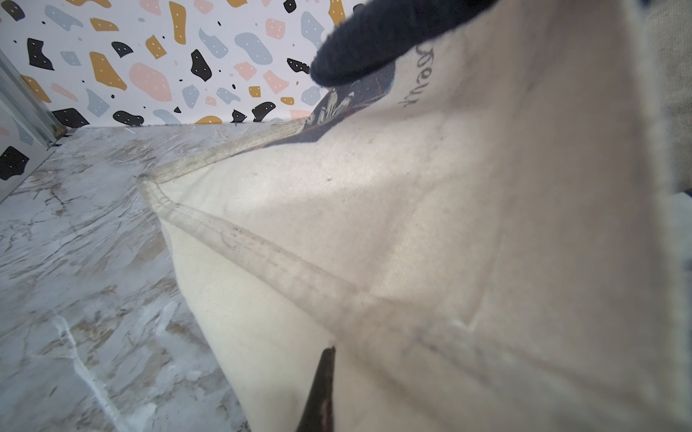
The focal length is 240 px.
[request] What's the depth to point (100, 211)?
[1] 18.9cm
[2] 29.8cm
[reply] [2]
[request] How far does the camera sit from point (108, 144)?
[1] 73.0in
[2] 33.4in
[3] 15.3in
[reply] [3]
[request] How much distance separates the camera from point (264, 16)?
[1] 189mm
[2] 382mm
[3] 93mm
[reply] [2]
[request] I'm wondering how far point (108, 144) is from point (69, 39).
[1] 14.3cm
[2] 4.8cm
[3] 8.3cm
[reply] [1]
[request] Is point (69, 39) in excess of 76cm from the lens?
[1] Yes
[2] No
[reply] [2]
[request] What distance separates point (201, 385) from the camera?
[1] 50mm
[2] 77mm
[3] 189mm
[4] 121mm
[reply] [3]
